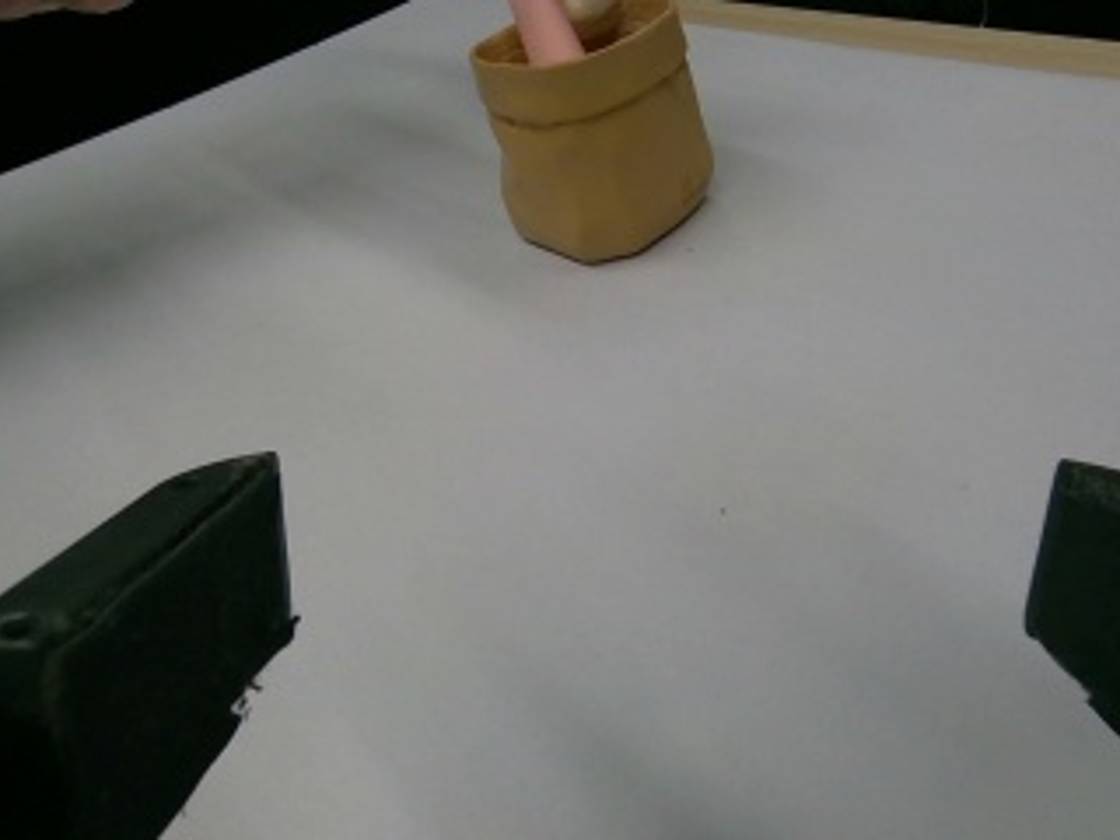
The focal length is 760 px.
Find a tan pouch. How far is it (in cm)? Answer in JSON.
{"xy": [593, 117], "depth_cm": 25.4}
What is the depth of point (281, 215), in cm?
37.9
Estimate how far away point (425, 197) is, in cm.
36.5
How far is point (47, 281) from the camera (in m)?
0.38
